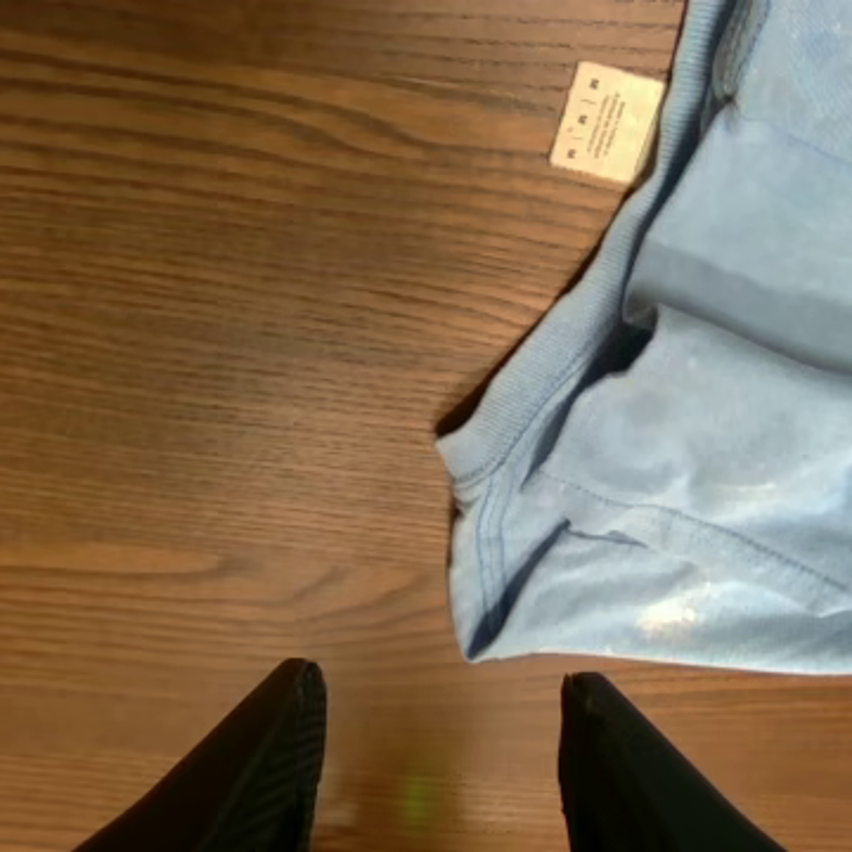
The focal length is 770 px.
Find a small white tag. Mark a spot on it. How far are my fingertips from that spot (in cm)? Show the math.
Where the fingertips would meet: at (441, 700), depth ≈ 9.5 cm
Small white tag: at (611, 117), depth ≈ 19.7 cm
Ahead = object depth - fingertip depth = 19.7 - 9.5 = 10.2 cm
Right of the fingertips ≈ 4.3 cm
Down from the fingertips ≈ -11.4 cm
Straight-line distance = √(ahead² + right² + down²) = √(10.2² + 4.3² + (-11.4)²) = 15.9 cm
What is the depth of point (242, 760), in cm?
6.7
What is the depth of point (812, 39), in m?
0.187
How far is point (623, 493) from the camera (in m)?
0.260
